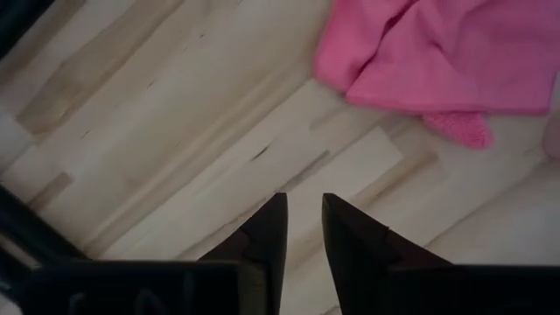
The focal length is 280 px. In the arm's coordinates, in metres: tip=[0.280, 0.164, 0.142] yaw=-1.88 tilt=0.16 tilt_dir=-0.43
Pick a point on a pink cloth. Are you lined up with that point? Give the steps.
Pink cloth: pixel (448, 60)
Where the gripper would land: (290, 148)
Offset right in the picture ≈ 0.123 m
Offset up in the picture ≈ 0.073 m
Picture right, in the arm's axes = (cos(yaw), sin(yaw)) = (cos(-1.88), sin(-1.88)) = (-0.304, -0.953)
Picture up, in the arm's axes = (-sin(yaw), cos(yaw)) = (0.953, -0.304)
Move = offset right * picture right + offset up * picture up = 0.123 * (-0.304, -0.953) + 0.073 * (0.953, -0.304) = (0.032, -0.139) m
Goal = tip + move = (0.280, 0.164) + (0.032, -0.139) = (0.312, 0.025) m
Distance to move = sqrt(0.032^2 + (-0.139)^2) = 0.143 m
Lined up (within 0.02 m)? 0.143 >= 0.02, so no
